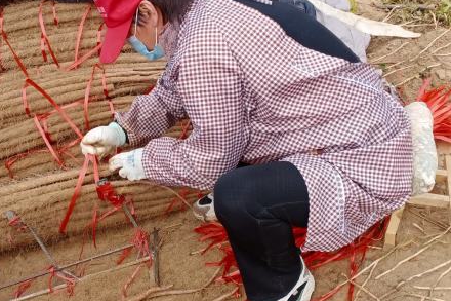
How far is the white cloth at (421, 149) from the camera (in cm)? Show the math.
Edge pixels: (418, 101), (425, 193)
Physical span ≈ 37.7 cm
Apparent span = √((425 − 418)² + (193 − 101)²) = 92 px
Focal length ≈ 590 px
Distance from the camera = focal length × physical span ÷ apparent span = 590 × 37.7 ÷ 92 = 241.8 cm
